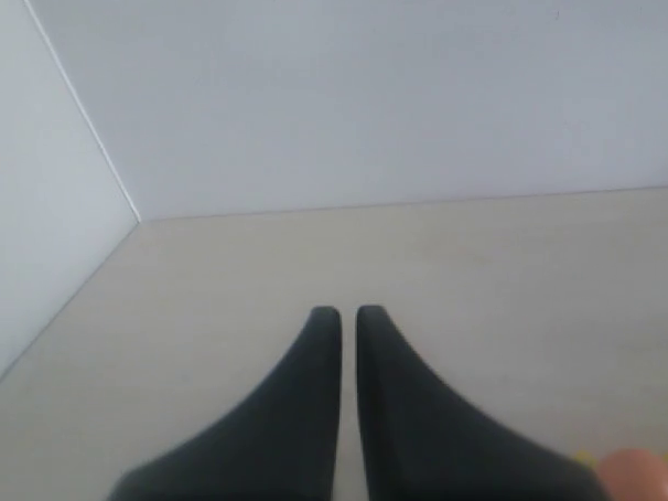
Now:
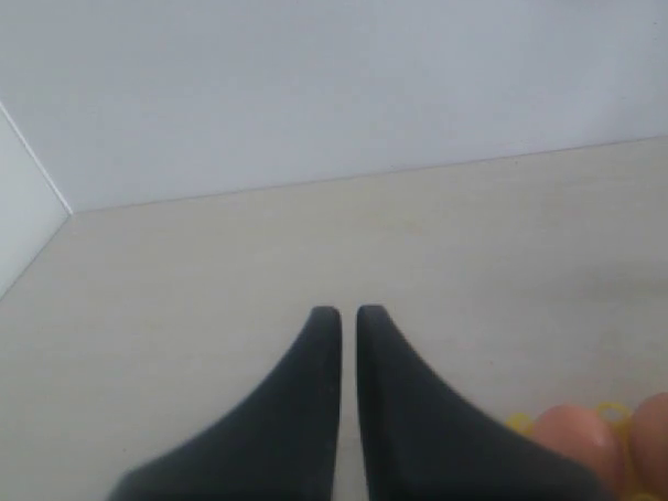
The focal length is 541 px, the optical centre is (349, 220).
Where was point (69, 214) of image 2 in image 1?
[138, 222]
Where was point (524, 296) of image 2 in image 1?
[586, 333]
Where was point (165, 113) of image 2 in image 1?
[235, 130]
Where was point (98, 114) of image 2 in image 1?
[173, 128]
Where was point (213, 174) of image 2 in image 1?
[275, 191]
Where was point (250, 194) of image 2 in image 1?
[309, 212]
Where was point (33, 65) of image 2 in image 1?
[118, 81]
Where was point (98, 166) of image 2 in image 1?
[169, 177]
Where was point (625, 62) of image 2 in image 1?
out of view
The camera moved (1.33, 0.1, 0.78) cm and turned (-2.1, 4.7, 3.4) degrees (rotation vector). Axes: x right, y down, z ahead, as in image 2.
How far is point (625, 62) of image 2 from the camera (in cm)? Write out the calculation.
In image 1: out of view, so can't triangulate
Depth by eye ≈ 48.3 cm
